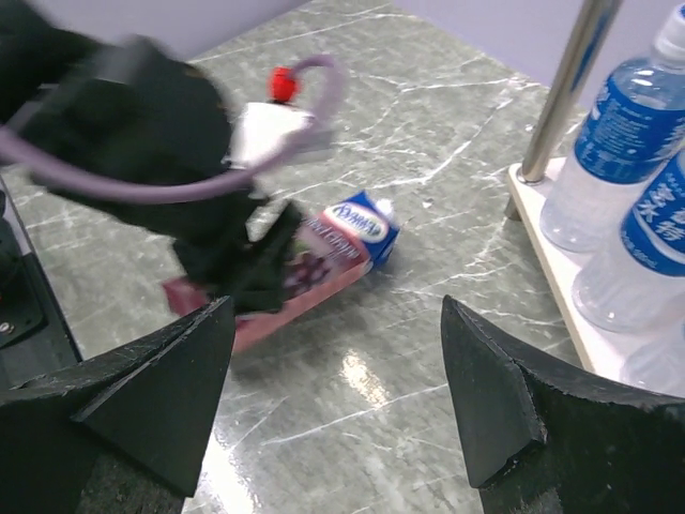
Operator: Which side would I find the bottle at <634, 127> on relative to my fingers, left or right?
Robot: Right!
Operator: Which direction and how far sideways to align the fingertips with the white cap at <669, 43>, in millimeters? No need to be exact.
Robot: Around 199 mm right.
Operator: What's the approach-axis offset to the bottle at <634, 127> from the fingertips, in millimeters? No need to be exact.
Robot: Something like 168 mm.
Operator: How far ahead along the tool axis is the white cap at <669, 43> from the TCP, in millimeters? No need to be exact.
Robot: It's 183 mm.
